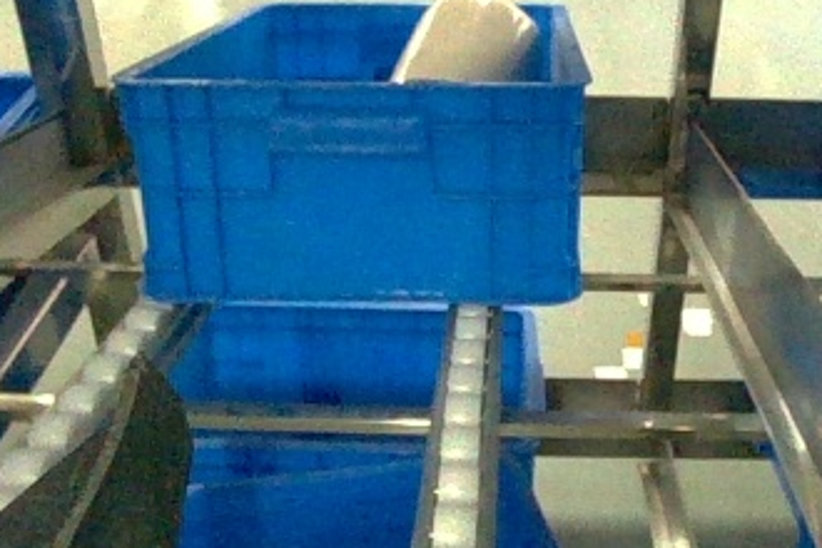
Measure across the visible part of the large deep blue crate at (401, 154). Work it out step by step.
True span ~ 30.2 cm
Edges: (135, 154), (581, 154)
Span in the image = 581 - 135 = 446 px
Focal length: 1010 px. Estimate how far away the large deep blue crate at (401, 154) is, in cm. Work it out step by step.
Distance = focal length * true span / span in the image = 1010 * 30.2 / 446 = 68.4 cm
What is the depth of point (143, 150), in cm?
68.1
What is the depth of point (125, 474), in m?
0.087
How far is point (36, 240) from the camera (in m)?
0.937
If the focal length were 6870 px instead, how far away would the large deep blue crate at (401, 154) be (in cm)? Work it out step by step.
Distance = focal length * true span / span in the image = 6870 * 30.2 / 446 = 465.2 cm
